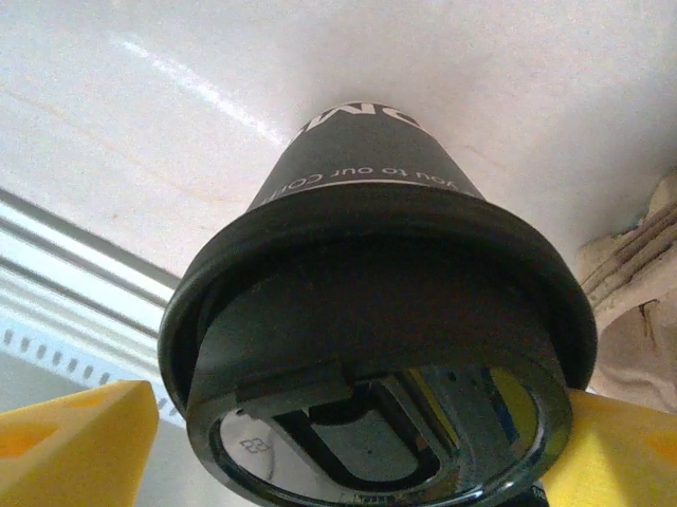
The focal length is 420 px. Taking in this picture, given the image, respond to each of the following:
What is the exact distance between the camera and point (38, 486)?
0.197ft

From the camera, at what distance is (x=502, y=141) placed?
169mm

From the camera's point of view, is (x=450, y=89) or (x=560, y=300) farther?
(x=450, y=89)

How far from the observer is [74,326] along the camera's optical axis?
26.2 cm

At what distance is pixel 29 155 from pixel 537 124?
0.739 ft

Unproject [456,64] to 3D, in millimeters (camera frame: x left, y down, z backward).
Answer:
(-45, -70, -154)

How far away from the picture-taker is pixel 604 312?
0.473ft

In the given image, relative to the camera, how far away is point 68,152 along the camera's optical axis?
7.45 inches

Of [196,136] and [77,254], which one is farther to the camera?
[77,254]

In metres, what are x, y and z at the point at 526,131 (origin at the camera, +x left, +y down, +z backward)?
(-0.076, -0.049, -0.166)

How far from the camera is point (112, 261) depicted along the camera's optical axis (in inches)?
8.92

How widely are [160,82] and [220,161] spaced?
0.127 feet

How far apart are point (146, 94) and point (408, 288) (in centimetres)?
15.7

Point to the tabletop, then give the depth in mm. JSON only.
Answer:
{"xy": [160, 117], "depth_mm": 176}

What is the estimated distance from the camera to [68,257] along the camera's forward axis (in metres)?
0.228

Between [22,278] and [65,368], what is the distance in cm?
8.2

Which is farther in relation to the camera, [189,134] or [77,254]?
[77,254]

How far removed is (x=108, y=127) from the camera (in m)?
0.181
